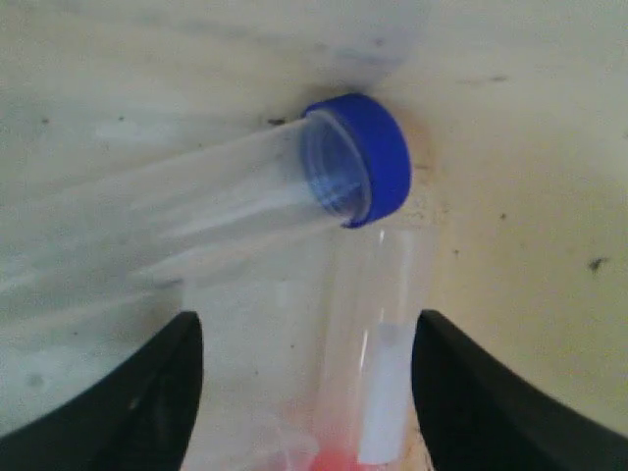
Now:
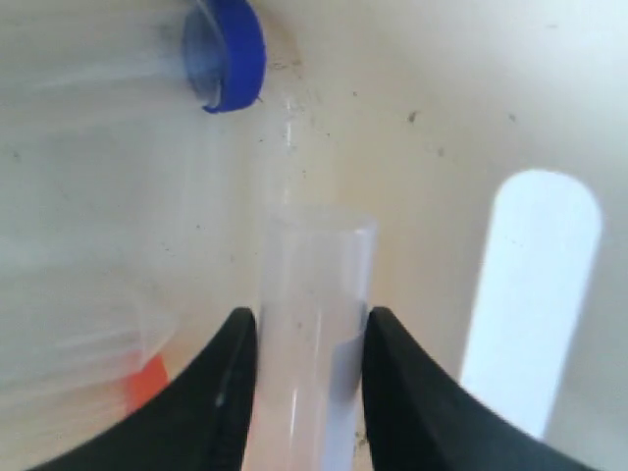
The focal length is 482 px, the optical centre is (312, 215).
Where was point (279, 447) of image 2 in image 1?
out of view
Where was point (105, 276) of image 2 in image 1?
hidden
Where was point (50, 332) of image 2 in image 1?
hidden
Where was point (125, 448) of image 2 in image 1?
on the gripper
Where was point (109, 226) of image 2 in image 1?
hidden
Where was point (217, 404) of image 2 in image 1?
on the gripper
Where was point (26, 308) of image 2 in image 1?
hidden
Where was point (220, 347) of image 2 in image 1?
on the gripper
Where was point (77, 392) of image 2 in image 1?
out of view
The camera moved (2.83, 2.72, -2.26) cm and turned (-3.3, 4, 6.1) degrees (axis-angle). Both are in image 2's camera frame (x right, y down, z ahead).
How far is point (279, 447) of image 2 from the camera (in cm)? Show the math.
Match in image 1: out of view, so can't triangulate
Estimated depth ≈ 13.0 cm
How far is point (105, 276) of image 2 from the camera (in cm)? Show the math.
Match in image 1: hidden, so can't triangulate
Estimated depth ≈ 16.6 cm
